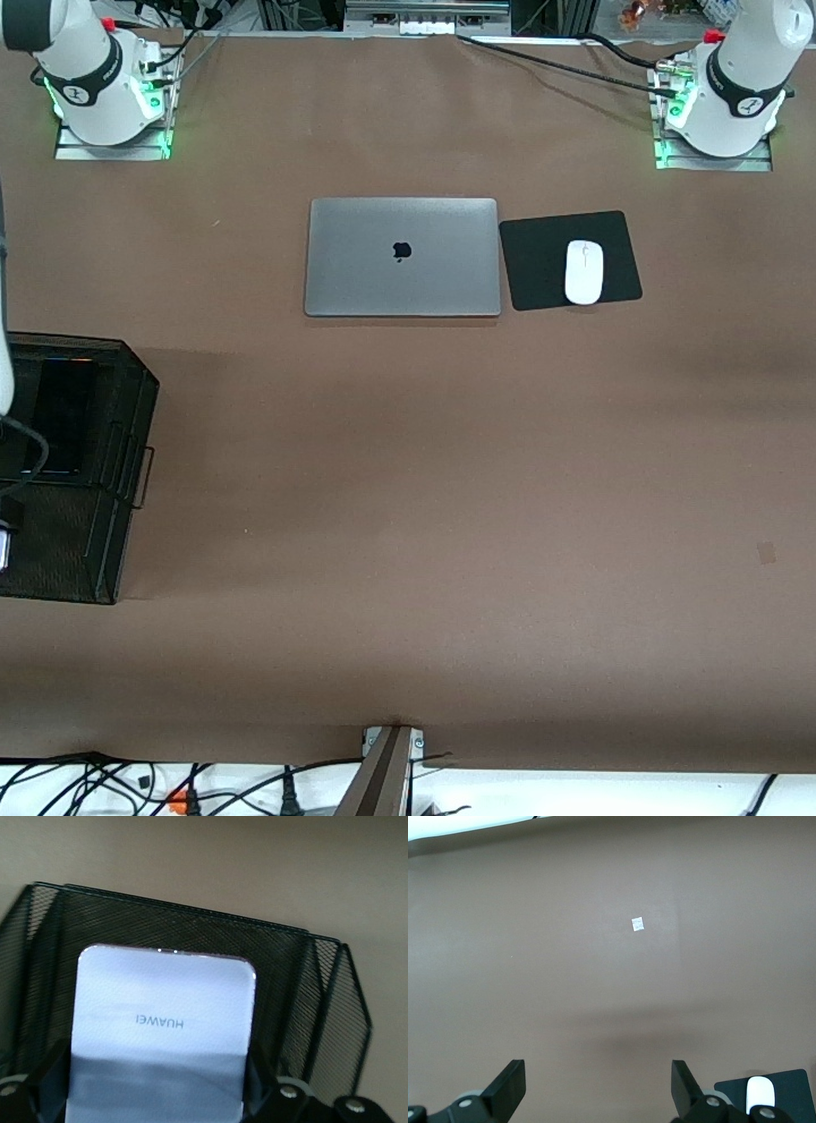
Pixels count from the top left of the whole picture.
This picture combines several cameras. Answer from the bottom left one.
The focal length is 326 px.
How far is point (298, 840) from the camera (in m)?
0.316
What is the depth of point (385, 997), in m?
0.340
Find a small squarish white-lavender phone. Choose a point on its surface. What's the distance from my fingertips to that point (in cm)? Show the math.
Where the fingertips would meet: pixel (161, 1052), depth ~ 16.4 cm
Small squarish white-lavender phone: pixel (163, 1044), depth ~ 13.9 cm
Forward = object depth - fingertip depth = 13.9 - 16.4 = -2.5 cm
Right of the fingertips ~ 0.3 cm
Down from the fingertips ~ -1.2 cm
Distance = sqrt(forward**2 + right**2 + down**2) = sqrt((-2.5)**2 + 0.3**2 + (-1.2)**2) = 2.8 cm
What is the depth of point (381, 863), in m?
0.324
